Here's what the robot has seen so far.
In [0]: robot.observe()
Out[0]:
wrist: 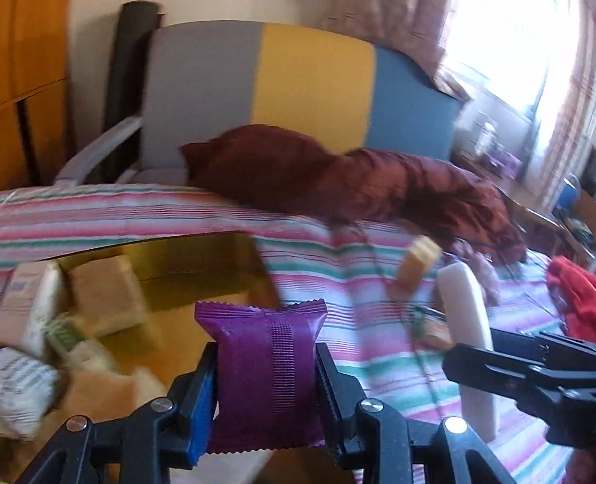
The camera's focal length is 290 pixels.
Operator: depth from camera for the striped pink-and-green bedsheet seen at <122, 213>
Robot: about 364 millimetres
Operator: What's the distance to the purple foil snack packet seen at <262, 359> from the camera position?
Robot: about 94 millimetres
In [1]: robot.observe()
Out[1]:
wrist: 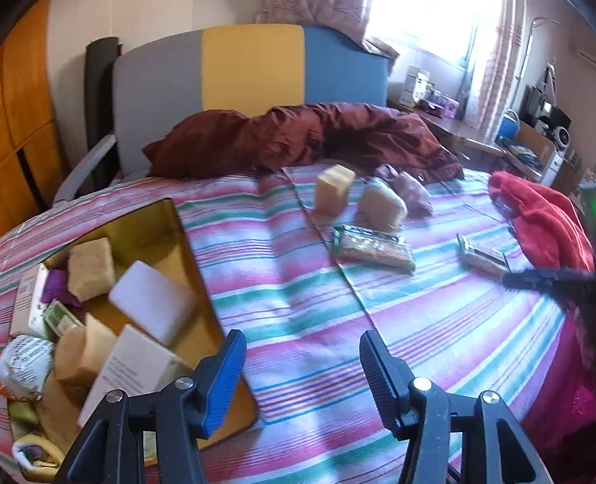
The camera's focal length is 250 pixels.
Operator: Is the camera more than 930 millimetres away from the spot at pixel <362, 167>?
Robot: no
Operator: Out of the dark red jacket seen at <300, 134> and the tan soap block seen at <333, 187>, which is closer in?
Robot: the tan soap block
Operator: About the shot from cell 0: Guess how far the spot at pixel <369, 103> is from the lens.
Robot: about 872 millimetres
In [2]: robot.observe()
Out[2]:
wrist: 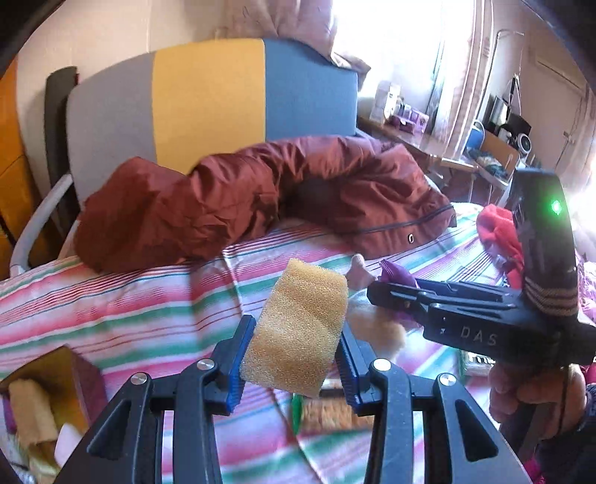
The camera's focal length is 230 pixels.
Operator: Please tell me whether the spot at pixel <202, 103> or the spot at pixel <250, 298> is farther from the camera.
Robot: the spot at pixel <202, 103>
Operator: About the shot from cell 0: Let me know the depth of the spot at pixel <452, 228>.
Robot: about 453 millimetres
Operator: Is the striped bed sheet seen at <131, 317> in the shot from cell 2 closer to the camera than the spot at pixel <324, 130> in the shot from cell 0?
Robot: yes
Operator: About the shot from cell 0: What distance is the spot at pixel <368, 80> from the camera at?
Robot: about 839 millimetres
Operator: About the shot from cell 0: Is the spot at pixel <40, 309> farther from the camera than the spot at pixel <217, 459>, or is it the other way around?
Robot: the spot at pixel <40, 309>
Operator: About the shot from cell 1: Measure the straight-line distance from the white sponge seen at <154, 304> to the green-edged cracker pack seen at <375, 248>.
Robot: about 245 millimetres
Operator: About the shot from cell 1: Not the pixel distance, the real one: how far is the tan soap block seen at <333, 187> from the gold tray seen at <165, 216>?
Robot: about 218 millimetres
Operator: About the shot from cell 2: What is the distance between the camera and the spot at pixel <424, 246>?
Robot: about 343 millimetres
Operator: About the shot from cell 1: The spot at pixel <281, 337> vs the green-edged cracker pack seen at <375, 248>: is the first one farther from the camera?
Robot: no
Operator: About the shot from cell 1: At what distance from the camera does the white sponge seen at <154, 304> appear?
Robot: about 199 millimetres
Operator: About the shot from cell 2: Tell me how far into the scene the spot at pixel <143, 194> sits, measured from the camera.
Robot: about 193 millimetres
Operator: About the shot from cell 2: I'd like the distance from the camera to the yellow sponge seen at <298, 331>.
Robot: about 99 millimetres
